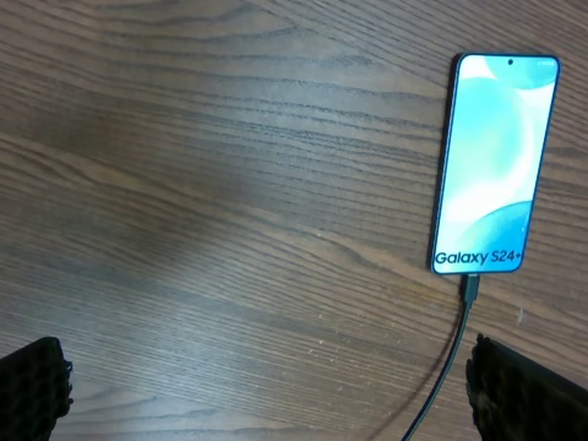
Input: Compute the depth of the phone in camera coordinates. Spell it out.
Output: Eleven inches.
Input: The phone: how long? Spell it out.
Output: Six inches.
